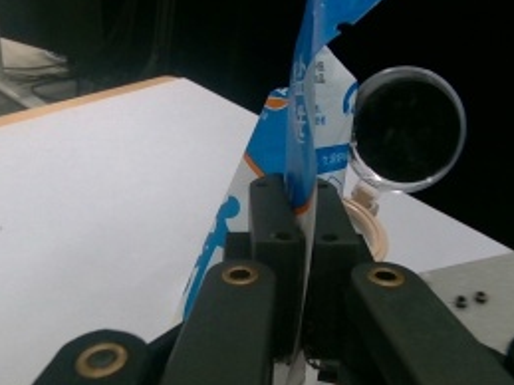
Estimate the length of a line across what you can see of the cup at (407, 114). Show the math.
Actual size ≈ 7.9 cm
Opposite edges: (407, 66), (407, 191)
Size in pixels = 191 - 66 = 125 px
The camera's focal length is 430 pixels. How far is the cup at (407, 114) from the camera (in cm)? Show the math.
Depth = focal length × actual size / size in pixels = 430 × 7.9 / 125 = 27.2 cm
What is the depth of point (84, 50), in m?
1.766
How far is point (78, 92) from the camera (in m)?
1.875
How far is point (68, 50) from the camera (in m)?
1.787
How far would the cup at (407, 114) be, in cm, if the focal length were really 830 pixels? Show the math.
Depth = focal length × actual size / size in pixels = 830 × 7.9 / 125 = 52.5 cm
